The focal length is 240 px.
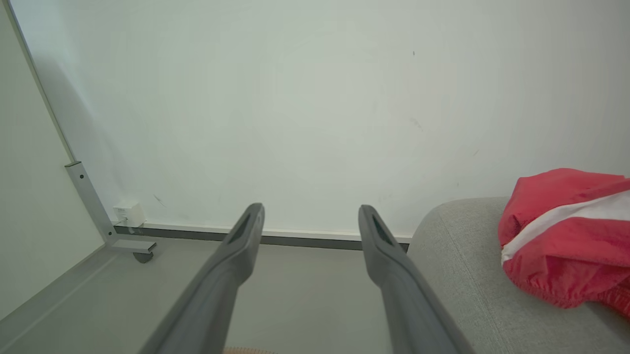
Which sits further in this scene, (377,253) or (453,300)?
(453,300)

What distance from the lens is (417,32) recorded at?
0.527 metres

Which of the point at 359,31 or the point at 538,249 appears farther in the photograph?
the point at 359,31

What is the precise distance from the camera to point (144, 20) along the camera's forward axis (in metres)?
0.625

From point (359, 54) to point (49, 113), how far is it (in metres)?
0.891

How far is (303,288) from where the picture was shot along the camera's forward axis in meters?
0.714

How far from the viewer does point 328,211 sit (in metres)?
0.790

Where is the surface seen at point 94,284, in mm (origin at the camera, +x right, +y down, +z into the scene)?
(-740, 294, 783)

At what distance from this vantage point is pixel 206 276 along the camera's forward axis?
74 millimetres

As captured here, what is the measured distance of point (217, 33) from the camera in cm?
60.8

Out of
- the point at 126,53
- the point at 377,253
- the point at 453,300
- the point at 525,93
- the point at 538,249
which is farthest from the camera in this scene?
the point at 126,53

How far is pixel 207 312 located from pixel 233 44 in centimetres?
72.1

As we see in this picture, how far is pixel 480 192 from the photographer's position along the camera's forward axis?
2.174 feet

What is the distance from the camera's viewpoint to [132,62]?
68.5cm

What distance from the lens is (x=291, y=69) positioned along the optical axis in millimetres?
615

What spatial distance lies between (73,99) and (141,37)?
1.253 feet

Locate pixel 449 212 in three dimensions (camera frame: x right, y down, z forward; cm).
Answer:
(24.5, 2.7, 42.9)

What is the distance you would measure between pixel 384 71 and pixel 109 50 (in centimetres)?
79.9

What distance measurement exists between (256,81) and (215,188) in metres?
0.387

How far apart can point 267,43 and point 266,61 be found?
41 mm

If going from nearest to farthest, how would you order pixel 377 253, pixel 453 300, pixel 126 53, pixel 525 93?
pixel 377 253 < pixel 453 300 < pixel 525 93 < pixel 126 53

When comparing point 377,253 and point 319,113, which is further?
point 319,113

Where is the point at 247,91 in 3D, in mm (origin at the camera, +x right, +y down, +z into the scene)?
(-184, -294, 662)
